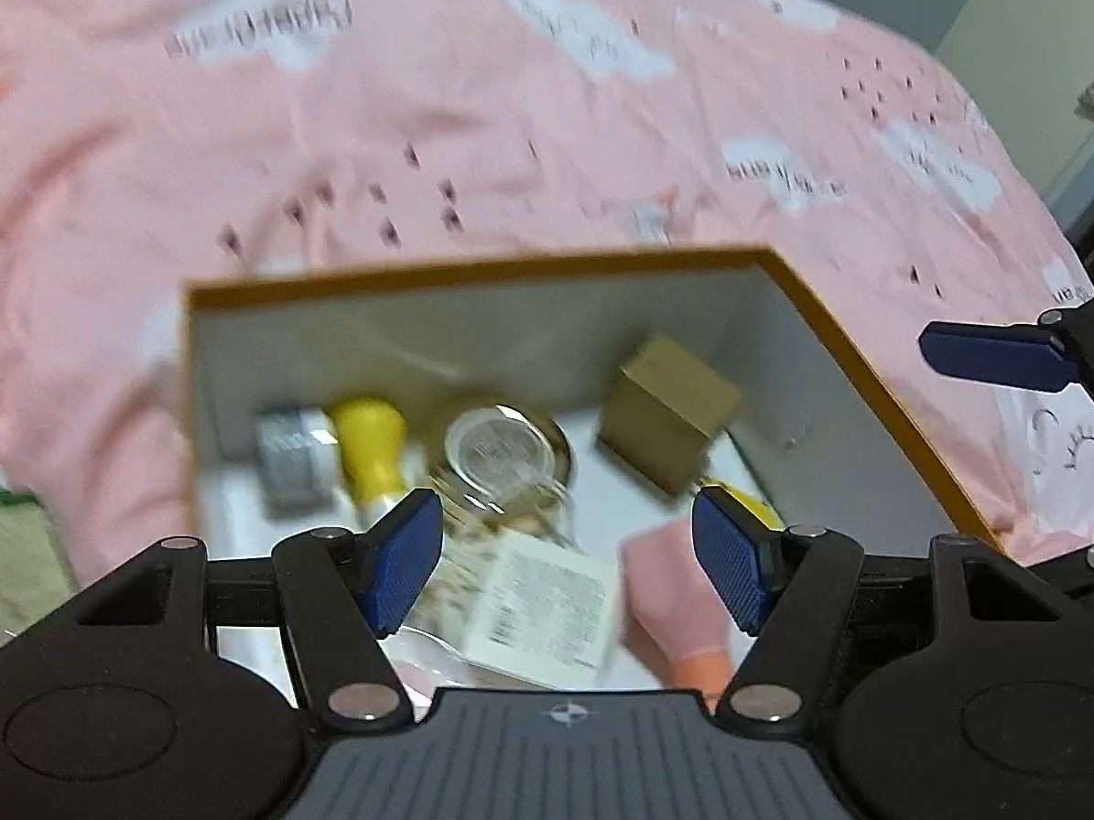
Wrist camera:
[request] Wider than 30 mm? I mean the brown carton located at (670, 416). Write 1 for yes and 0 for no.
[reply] 1
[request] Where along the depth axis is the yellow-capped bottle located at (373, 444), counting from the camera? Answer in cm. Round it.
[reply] 31 cm
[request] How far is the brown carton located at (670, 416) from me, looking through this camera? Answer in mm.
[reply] 340 mm
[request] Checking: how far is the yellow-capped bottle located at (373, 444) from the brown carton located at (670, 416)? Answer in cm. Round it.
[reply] 15 cm
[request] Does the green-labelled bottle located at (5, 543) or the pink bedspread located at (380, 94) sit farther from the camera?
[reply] the pink bedspread
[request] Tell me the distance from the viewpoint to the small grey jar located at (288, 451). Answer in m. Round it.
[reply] 0.28 m
